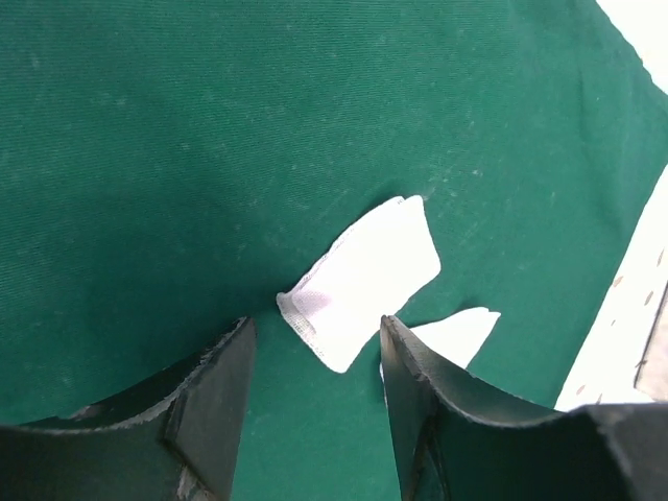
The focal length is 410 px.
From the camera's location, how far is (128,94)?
105 mm

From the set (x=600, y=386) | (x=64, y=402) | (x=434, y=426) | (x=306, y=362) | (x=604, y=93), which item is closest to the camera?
(x=434, y=426)

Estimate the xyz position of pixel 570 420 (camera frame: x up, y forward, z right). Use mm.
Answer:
(-15, 37, 21)

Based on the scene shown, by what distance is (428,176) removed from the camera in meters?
0.172

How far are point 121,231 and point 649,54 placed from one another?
1.003 feet

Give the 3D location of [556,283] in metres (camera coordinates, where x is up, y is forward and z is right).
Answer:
(-0.020, 0.269, 0.144)

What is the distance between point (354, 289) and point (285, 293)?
0.030m

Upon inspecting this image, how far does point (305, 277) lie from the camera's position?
0.153 meters

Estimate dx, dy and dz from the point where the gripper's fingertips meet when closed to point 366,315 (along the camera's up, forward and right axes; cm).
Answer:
(-0.2, 2.8, 1.9)

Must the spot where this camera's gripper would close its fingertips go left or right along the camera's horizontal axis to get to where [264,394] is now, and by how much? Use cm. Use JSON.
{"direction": "left", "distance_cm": 2.2}

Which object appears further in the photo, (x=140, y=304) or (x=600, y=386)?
(x=600, y=386)

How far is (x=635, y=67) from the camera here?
0.226m

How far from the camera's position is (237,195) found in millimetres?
129

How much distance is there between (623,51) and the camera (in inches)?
8.46

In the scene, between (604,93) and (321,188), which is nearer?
(321,188)

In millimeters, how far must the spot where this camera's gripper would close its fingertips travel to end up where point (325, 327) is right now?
17

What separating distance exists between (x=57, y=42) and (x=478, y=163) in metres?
0.158

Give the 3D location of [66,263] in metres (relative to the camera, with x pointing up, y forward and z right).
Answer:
(-0.003, 0.109, -0.075)

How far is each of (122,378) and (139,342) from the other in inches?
0.51

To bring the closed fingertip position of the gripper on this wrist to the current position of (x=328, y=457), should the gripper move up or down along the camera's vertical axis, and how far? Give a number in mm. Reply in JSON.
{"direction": "down", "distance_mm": 75}

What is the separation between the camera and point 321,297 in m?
0.159

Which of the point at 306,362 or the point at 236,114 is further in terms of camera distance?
the point at 306,362

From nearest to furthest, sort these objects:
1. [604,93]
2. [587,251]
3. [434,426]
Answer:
[434,426] → [604,93] → [587,251]

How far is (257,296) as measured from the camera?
0.478 feet

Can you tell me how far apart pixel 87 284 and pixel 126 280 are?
0.010 m

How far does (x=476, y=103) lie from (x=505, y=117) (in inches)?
0.87

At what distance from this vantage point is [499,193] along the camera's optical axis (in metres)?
0.201
